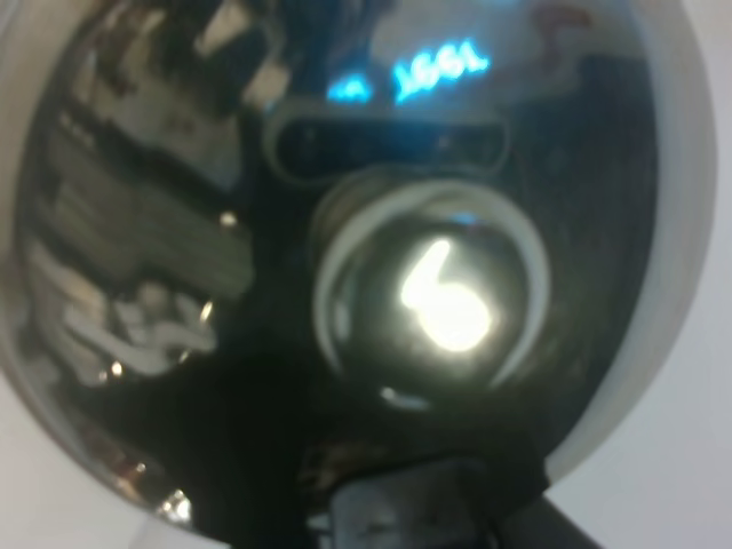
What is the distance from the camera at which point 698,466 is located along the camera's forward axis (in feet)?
1.230
